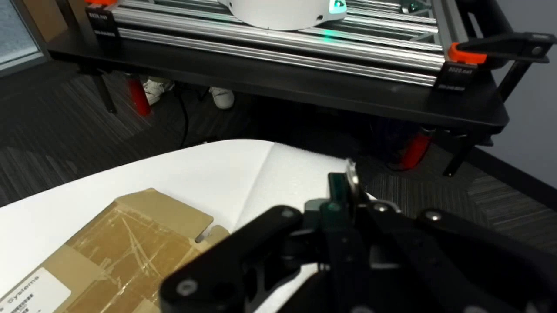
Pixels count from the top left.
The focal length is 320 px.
Of pixel (148, 184) and pixel (490, 224), which is a longer way from the camera?
Answer: Pixel (490, 224)
the camera and pixel (451, 29) more than 70 centimeters apart? Write 1 for yes and 0 for no.
Answer: 0
What's the distance from my viewpoint to pixel (49, 34)? Report lengths in centimetres. Round it.
Answer: 194 centimeters
